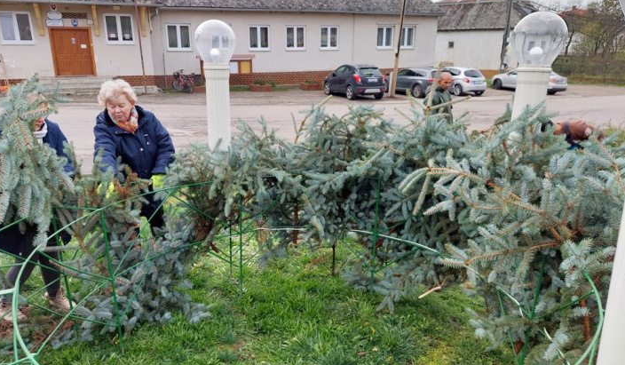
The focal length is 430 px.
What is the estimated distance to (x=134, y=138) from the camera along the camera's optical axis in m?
3.47

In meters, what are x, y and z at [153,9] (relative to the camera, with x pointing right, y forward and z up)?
(-7.27, 19.81, 7.90)

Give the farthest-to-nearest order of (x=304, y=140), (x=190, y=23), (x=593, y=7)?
(x=593, y=7)
(x=190, y=23)
(x=304, y=140)

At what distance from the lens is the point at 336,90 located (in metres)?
19.4

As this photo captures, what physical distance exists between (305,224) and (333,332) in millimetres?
842

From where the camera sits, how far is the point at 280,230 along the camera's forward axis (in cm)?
347

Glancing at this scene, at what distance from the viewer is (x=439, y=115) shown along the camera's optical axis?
10.3ft

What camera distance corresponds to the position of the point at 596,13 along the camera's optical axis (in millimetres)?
32370

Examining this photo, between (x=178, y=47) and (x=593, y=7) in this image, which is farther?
(x=593, y=7)

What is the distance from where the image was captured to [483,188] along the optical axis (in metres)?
2.37

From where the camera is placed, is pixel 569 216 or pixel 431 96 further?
pixel 431 96

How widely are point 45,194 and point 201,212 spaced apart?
102 centimetres

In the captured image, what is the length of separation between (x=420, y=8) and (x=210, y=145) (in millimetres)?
24787

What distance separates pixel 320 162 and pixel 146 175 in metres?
1.47

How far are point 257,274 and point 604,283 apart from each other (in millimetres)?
2715

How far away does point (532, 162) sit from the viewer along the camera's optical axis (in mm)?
2630

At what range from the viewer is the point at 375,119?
3.46 meters

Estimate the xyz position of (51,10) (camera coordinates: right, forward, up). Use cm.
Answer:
(-1090, 1814, 720)

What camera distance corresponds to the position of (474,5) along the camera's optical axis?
33.4 metres

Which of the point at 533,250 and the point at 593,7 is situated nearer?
the point at 533,250

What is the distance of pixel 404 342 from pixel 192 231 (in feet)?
5.75

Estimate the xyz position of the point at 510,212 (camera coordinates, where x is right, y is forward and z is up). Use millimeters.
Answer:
(1012, 2227, -155)

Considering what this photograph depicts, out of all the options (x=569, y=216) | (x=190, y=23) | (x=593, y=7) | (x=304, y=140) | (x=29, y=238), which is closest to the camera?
(x=569, y=216)
